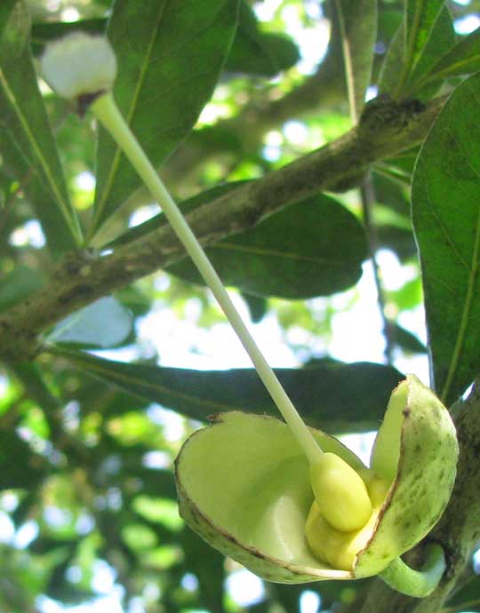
Input: Can you measure the smooth pale stem at x=203, y=266 to the spot at x=191, y=80?
Output: 2.7 in
Input: how far is the green leaf at x=252, y=395 from the yellow flower part at x=283, y=501 in real life
Output: 1.7 in
Input: Quick one: depth of the smooth pale stem at x=203, y=266?
Output: 5.9 in
Input: At what distance from the camera does the yellow flower part at x=283, y=501 appear?
Output: 6.4 in
Input: Where along the depth axis is the green leaf at x=252, y=395, counting from the camera?
Output: 8.0 in
Input: So how far away from us is the spot at x=143, y=260 in this picture?
Output: 8.1 in
